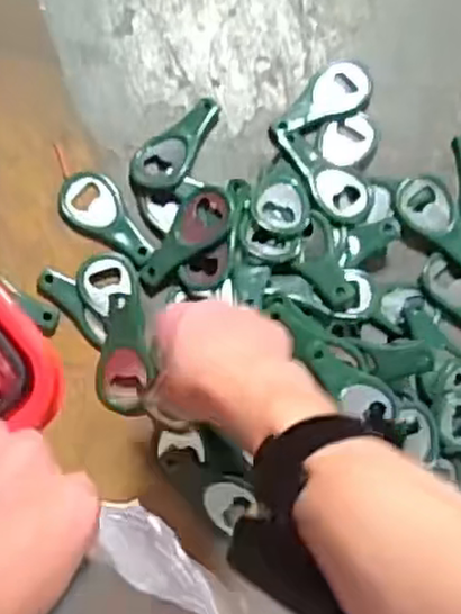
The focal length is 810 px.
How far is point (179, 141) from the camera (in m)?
0.653
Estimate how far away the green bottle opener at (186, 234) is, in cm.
64.6
